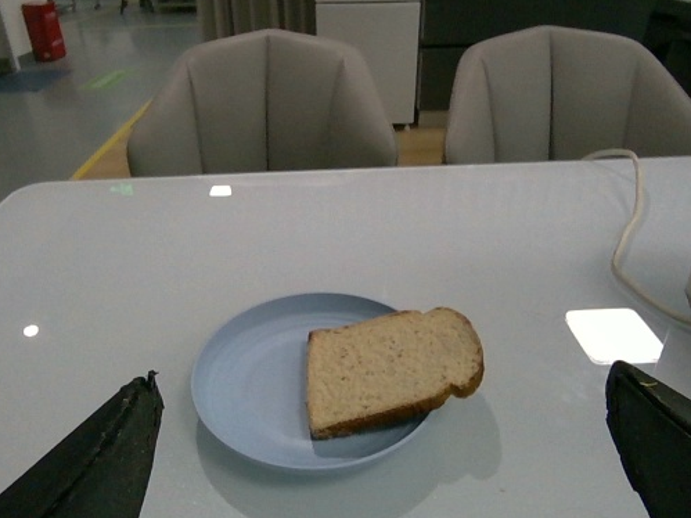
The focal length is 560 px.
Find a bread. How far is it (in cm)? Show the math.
Position in the image: (387, 366)
Opposite edges: (306, 388), (481, 347)
Span in pixels = √((481 − 306)² + (388 − 347)²) = 180 px
Real span ≈ 13.6 cm
Depth = focal length × real span ÷ span in pixels = 560 × 13.6 ÷ 180 = 42.3 cm
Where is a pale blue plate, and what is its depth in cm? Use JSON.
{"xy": [251, 384], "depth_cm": 45.0}
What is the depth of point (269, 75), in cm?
100.4
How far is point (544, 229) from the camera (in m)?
0.673
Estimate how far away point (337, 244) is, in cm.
66.6
